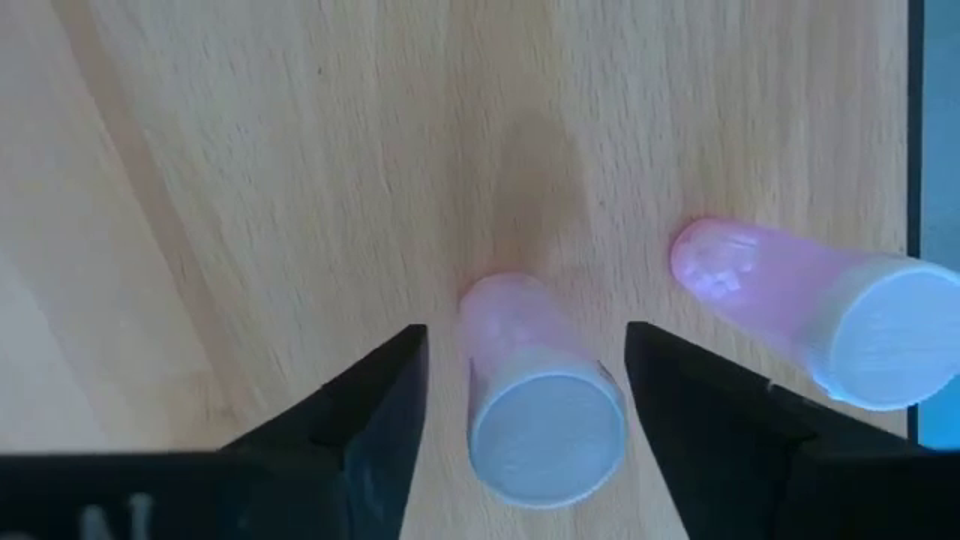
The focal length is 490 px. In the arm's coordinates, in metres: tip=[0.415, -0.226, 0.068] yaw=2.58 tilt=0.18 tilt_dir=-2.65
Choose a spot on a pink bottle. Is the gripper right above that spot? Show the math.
Pink bottle: pixel (528, 381)
Where the gripper would land: (525, 347)
Error right in the image ≈ -0.006 m
Error up in the image ≈ 0.007 m (measured parallel to the ground, though from here the point appears below the landing spot)
Image right, in the arm's axes = (cos(yaw), sin(yaw)) = (cos(2.58), sin(2.58)) = (-0.846, 0.533)
Image up, in the arm's axes = (-sin(yaw), cos(yaw)) = (-0.533, -0.846)
Move = error right × image right + error up × image up = -0.006 × (-0.846, 0.533) + 0.007 × (-0.533, -0.846) = (0.001, -0.009) m
Goal = tip + move = (0.415, -0.226) + (0.001, -0.009) = (0.416, -0.235) m
Length of the move = √(0.001² + (-0.009)²) = 0.009 m
Lined up (within 0.02 m)? 0.009 < 0.02, so yes
